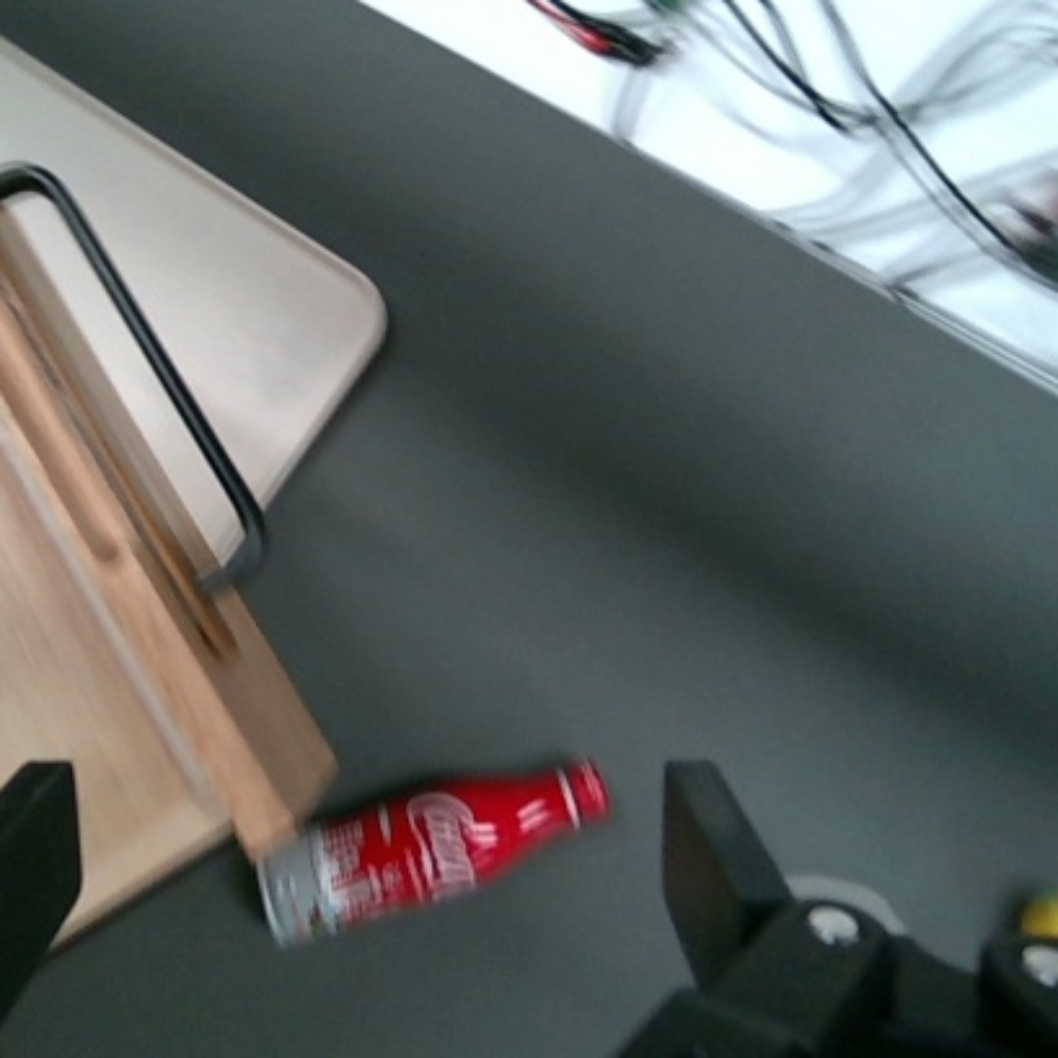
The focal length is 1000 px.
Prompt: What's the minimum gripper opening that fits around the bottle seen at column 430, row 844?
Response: around 5.5 cm

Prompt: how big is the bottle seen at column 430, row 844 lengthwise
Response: around 19.1 cm

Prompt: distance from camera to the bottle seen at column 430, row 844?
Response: around 52.7 cm

